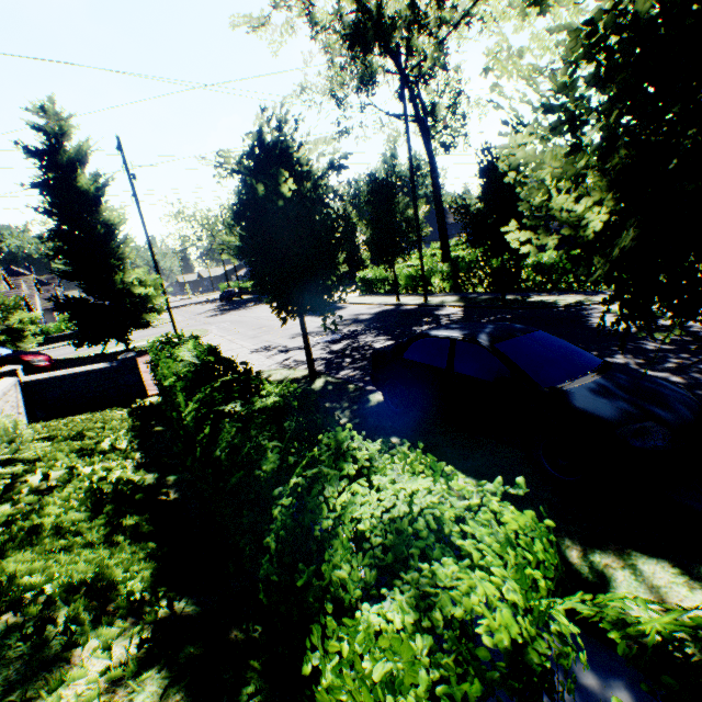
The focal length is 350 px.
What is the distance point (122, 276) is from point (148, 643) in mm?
18413

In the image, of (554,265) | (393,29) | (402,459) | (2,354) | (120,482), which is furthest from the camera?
(393,29)

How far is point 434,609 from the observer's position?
4.88 ft

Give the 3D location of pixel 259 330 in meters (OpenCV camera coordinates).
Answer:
(-5.12, -1.14, 19.64)

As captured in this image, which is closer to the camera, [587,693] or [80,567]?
[587,693]

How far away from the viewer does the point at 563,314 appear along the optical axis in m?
12.2

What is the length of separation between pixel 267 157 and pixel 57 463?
22.9ft

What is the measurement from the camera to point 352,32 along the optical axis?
18.3 metres

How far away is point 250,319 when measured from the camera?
82.9 ft

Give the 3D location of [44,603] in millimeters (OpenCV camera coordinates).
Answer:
(-2240, 1847, 2564)

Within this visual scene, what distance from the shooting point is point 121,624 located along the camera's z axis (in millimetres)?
2490

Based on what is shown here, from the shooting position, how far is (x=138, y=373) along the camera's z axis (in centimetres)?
1010

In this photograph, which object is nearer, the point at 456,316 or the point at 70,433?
the point at 70,433

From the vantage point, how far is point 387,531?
1.91 m

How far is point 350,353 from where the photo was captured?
38.7ft

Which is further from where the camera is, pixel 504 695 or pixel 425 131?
pixel 425 131

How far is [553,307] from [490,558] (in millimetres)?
13938

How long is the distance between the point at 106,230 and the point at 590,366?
21416mm

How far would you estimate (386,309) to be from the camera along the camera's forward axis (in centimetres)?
1958

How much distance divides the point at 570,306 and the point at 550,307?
0.67 m

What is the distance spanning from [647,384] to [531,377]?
54.1 inches

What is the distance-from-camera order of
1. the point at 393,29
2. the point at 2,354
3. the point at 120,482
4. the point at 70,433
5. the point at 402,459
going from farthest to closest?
the point at 393,29, the point at 2,354, the point at 70,433, the point at 120,482, the point at 402,459

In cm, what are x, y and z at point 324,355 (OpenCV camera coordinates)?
(-92, 17, 1208)
